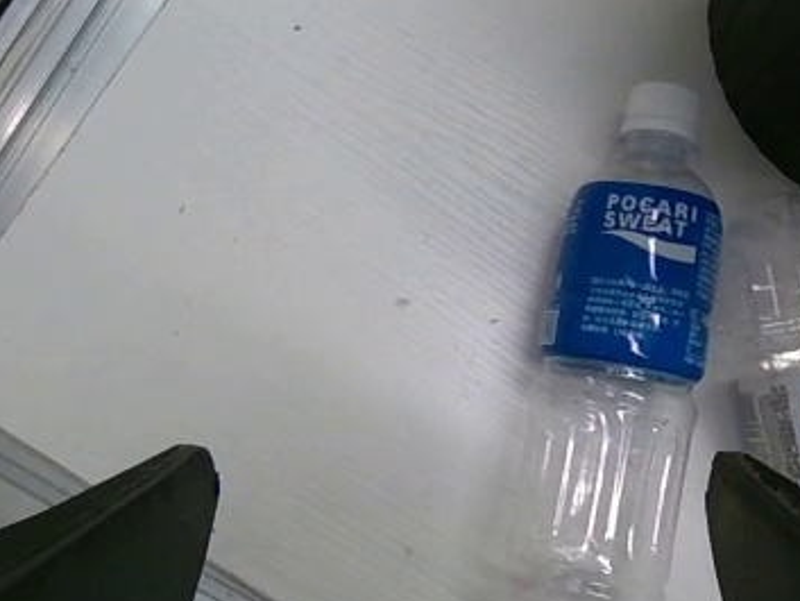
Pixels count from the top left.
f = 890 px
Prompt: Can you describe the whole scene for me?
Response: A clear plastic bottle with a white cap and a blue Pocari Sweat label lies on a pale, slightly marked surface. Another clear plastic item is partly visible at the right edge, below a dark rounded object in the top corner. Metal rails run along the left side, and two dark gripper fingers reach in from the bottom corners.

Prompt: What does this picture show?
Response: It shows a robot gripper's view of a clear Pocari Sweat bottle lying on a whitish surface edged with metal rails.

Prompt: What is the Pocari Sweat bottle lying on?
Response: The bottle is lying on a whitish, flat surface.

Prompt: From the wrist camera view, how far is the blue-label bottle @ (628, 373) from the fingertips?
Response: 0.188 metres.

